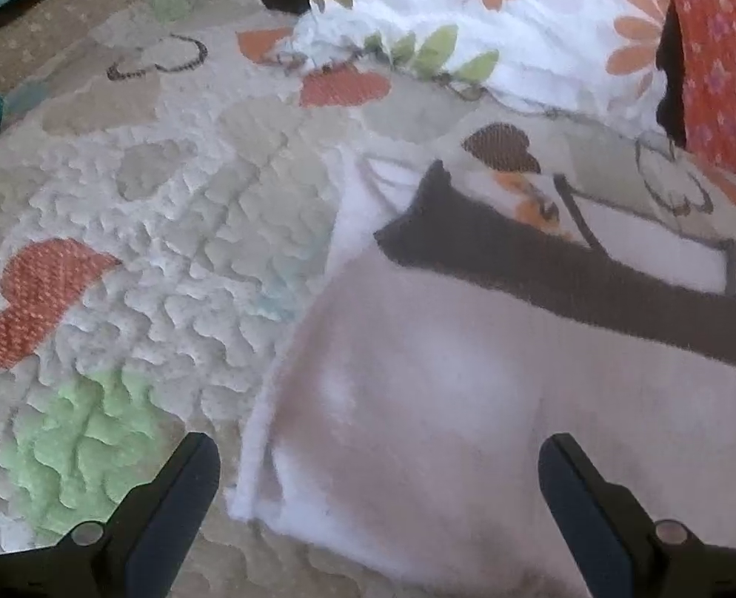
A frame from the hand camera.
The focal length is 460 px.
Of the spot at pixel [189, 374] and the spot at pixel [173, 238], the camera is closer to the spot at pixel [189, 374].
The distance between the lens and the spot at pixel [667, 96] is 0.441 metres.
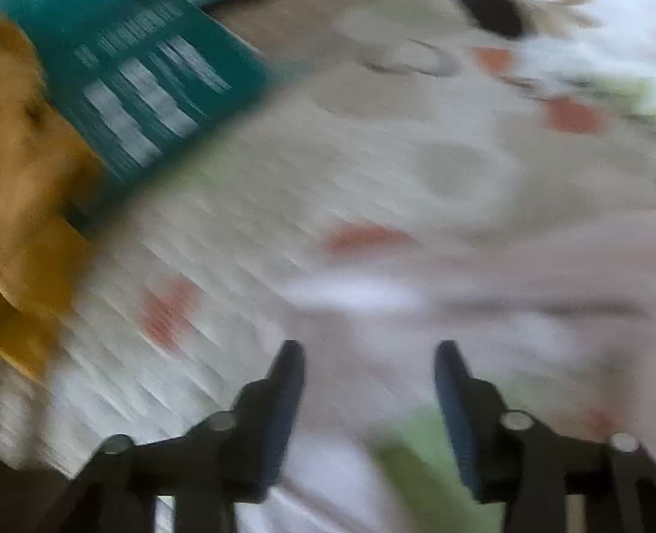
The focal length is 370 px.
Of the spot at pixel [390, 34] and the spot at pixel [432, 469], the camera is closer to the spot at pixel [432, 469].
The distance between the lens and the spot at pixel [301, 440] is 0.165 metres.
